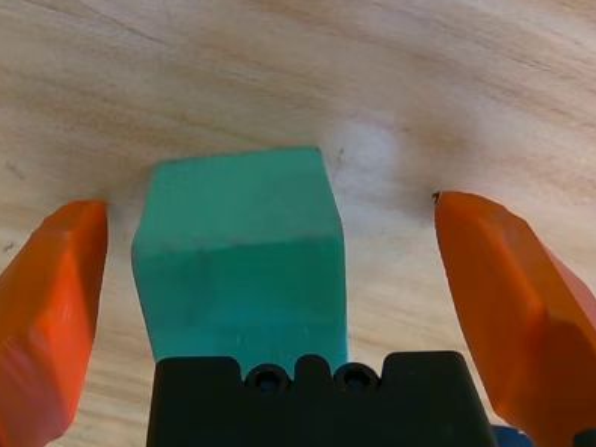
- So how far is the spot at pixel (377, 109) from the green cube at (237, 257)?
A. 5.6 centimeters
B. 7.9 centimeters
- A
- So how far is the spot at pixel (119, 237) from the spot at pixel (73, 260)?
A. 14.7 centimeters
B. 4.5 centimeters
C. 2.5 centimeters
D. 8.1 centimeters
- B
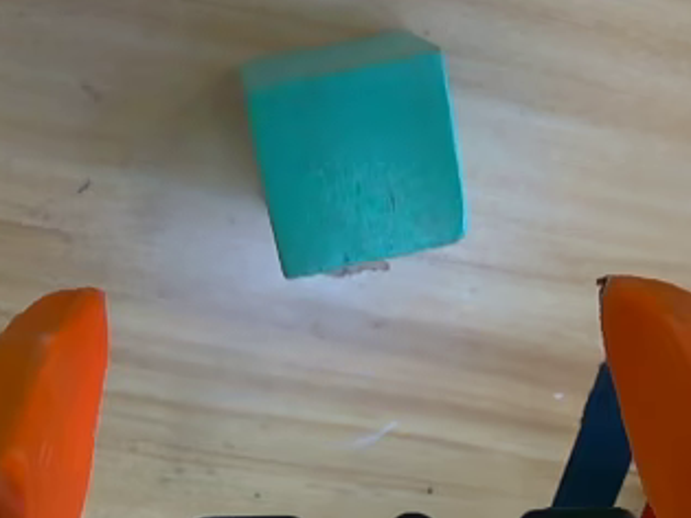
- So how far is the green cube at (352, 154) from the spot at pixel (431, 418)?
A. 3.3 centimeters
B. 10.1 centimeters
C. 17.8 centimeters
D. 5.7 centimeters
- B
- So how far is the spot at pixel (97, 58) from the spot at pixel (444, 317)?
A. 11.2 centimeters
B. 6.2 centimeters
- A
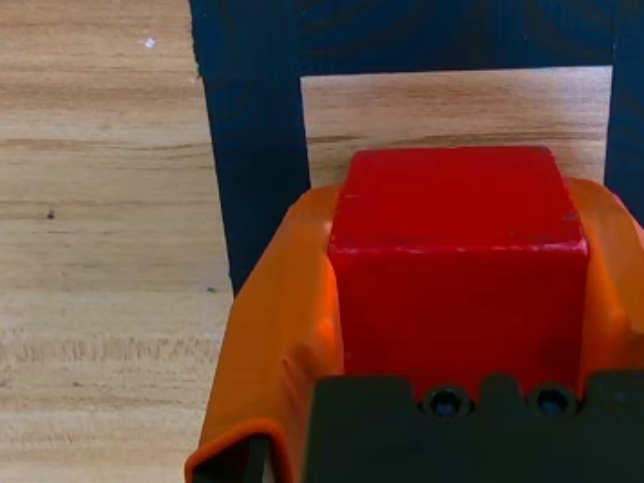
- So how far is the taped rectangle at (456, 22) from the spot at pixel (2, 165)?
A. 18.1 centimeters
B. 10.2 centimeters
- B
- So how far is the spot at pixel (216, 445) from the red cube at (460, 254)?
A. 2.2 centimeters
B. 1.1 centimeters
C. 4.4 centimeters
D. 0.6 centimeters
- C
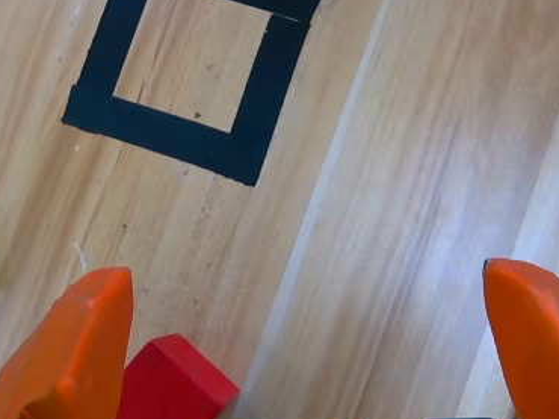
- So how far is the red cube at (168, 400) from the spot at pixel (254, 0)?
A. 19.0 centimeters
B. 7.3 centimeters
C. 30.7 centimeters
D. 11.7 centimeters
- A
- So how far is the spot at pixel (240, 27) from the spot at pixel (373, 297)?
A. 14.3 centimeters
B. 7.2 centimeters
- A
